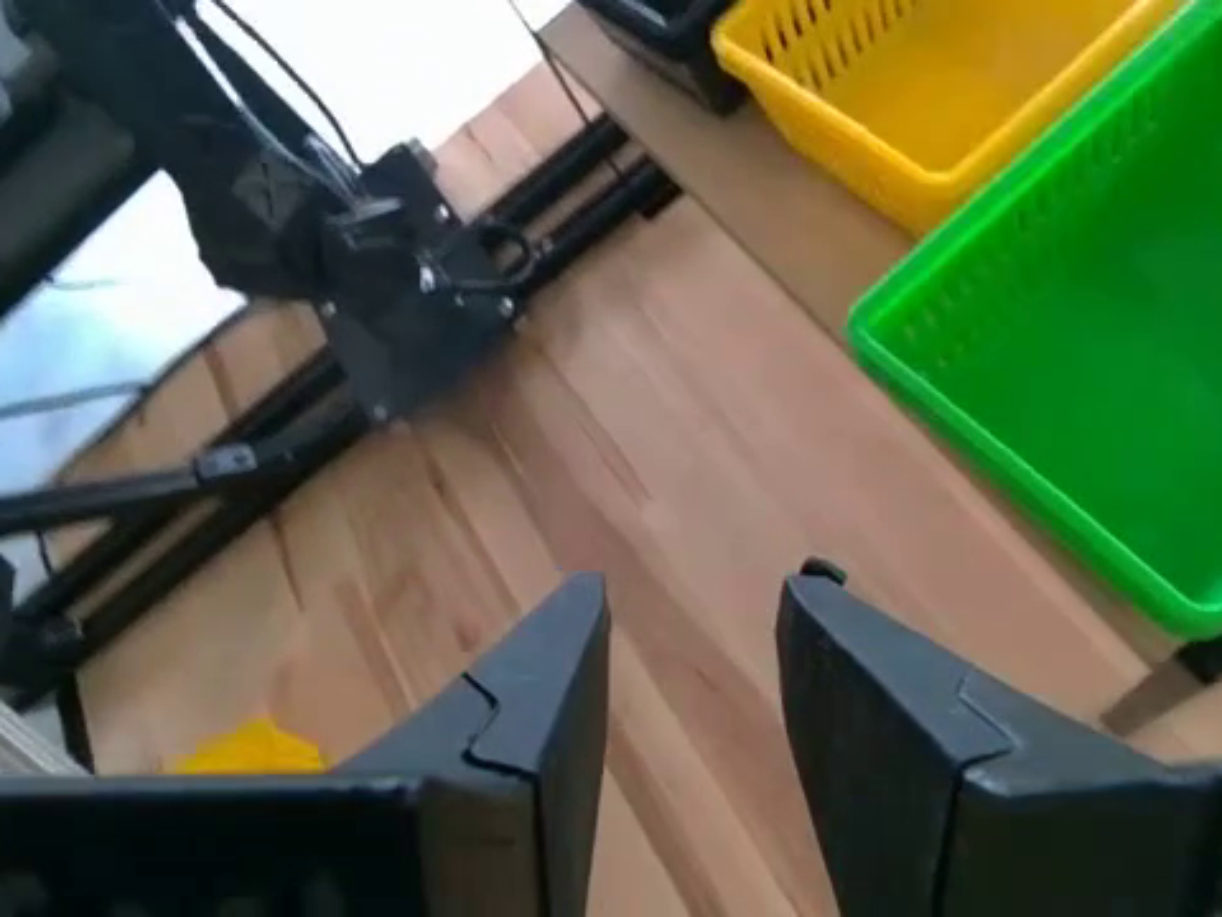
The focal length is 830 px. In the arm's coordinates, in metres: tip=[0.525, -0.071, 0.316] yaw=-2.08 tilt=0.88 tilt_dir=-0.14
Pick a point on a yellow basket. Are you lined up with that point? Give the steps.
Yellow basket: at (912, 87)
Spot straight below the gripper: (925, 777)
Gap right in the image ~ 0.045 m
Gap up in the image ~ 0.241 m
Image right, in the arm's axes = (cos(yaw), sin(yaw)) = (cos(-2.08), sin(-2.08)) = (-0.487, -0.873)
Image up, in the arm's axes = (-sin(yaw), cos(yaw)) = (0.873, -0.487)
Move = gap right * image right + gap up * image up = 0.045 * (-0.487, -0.873) + 0.241 * (0.873, -0.487) = (0.188, -0.157) m
New position = tip + move = (0.525, -0.071) + (0.188, -0.157) = (0.713, -0.228) m
Distance to move = sqrt(0.188**2 + (-0.157)**2) = 0.245 m
Lined up (within 0.02 m)? 0.245 >= 0.02, so no
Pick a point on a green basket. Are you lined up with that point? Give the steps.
Green basket: at (1144, 329)
Spot straight below the gripper: (925, 777)
Gap right in the image ~ 0.096 m
Gap up in the image ~ 0.114 m
Image right, in the arm's axes = (cos(yaw), sin(yaw)) = (cos(-2.08), sin(-2.08)) = (-0.487, -0.873)
Image up, in the arm's axes = (-sin(yaw), cos(yaw)) = (0.873, -0.487)
Move = gap right * image right + gap up * image up = 0.096 * (-0.487, -0.873) + 0.114 * (0.873, -0.487) = (0.053, -0.139) m
New position = tip + move = (0.525, -0.071) + (0.053, -0.139) = (0.578, -0.210) m
Distance to move = sqrt(0.053**2 + (-0.139)**2) = 0.149 m
Lined up (within 0.02 m)? 0.149 >= 0.02, so no
